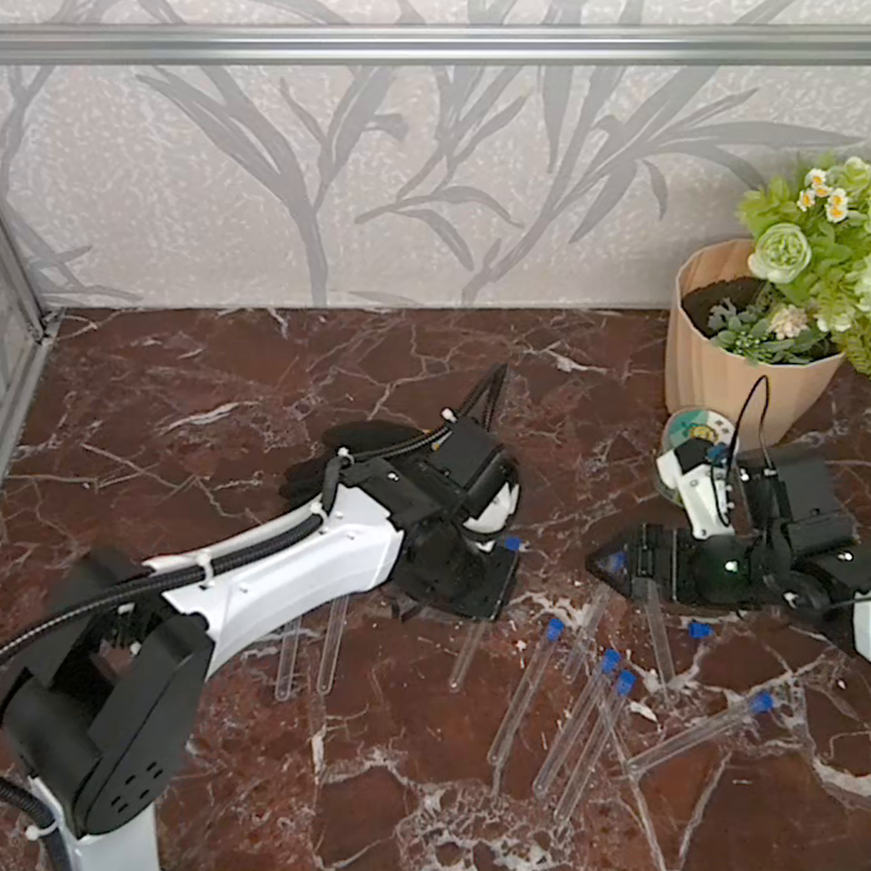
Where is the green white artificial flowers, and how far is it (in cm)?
(826, 288), 88.2 cm
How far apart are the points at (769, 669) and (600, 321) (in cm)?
49.5
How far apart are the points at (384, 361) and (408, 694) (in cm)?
44.5
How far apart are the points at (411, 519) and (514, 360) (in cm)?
58.0
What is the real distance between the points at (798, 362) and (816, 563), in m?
0.336
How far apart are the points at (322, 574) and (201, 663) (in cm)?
11.8
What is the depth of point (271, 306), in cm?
125.7
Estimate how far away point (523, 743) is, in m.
0.870
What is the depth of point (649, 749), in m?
0.863
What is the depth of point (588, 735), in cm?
87.0
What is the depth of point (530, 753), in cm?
86.5
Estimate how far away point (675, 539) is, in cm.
76.8
